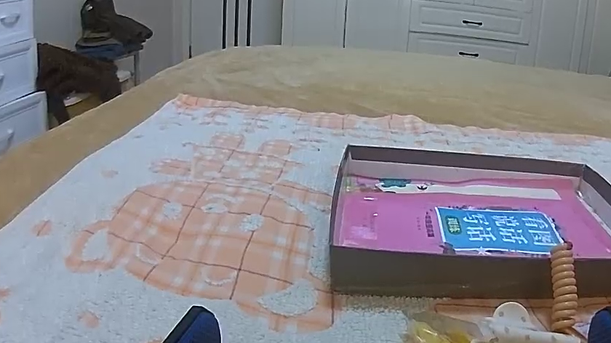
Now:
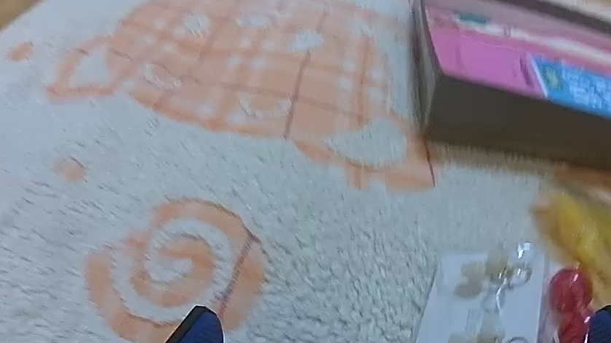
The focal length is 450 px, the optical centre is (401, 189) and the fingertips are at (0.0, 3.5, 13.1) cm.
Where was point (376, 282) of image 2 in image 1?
out of view
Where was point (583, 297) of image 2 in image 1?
out of view
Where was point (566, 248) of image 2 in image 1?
out of view
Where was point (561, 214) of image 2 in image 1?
[417, 337]
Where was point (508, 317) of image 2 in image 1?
out of view
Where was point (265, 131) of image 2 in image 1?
[217, 294]
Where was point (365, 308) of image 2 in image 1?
out of view
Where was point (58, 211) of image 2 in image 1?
out of view
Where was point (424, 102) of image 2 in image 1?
[331, 265]
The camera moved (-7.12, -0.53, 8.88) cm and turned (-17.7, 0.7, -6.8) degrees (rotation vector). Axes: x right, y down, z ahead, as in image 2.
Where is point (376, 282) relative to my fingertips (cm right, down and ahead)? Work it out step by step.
In image 1: out of view, so can't triangulate
Depth: about 16.0 cm
Right of the camera = (x - centre x) * depth / focal length = (376 - 401) * 16.0 / 450 = -0.9 cm
Down from the camera = (y - centre y) * depth / focal length = (282 - 189) * 16.0 / 450 = 3.3 cm
Offset = (right, down, depth) - fingertips = (-0.9, 3.3, 16.0) - (0.0, 3.5, 13.1) = (-0.9, -0.2, 2.9) cm
Between the fingers? no
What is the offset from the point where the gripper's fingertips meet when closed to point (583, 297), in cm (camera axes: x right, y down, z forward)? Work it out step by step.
In image 1: out of view, so can't triangulate
Depth: about 14.7 cm
Right of the camera: about 6.5 cm
Down from the camera: about 3.8 cm
Offset = (right, down, depth) - fingertips = (6.5, 3.8, 14.7) - (0.0, 3.5, 13.1) = (6.5, 0.3, 1.6) cm
Between the fingers? no
